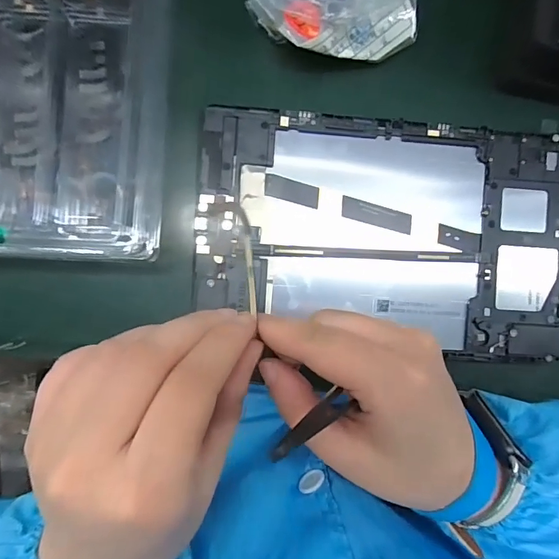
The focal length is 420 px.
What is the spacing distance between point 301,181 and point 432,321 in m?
0.124

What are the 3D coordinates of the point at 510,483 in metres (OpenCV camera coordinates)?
(0.108, 0.095, 0.186)

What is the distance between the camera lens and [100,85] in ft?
0.854

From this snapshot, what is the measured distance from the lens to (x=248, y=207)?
266 millimetres

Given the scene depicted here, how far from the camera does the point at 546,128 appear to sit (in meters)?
0.270

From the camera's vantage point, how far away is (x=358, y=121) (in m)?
0.269

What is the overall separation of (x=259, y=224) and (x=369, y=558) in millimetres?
203

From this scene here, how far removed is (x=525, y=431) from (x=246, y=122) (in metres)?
0.242

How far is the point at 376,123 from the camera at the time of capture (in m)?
0.269

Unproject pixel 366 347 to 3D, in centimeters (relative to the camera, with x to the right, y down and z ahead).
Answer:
(3.4, 2.6, 16.1)

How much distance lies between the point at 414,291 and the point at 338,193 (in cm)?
8.0

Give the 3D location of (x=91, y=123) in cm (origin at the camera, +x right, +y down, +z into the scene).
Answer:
(-10.8, -9.1, 25.7)

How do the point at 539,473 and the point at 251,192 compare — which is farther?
the point at 251,192

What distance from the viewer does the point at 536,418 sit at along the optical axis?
8.64 inches

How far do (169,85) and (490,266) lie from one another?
0.799 ft

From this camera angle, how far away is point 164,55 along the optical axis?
283 mm

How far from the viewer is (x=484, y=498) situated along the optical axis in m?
0.185

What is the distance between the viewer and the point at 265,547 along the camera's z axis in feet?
0.791

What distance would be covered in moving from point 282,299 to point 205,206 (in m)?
0.074

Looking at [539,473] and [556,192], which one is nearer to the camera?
[539,473]
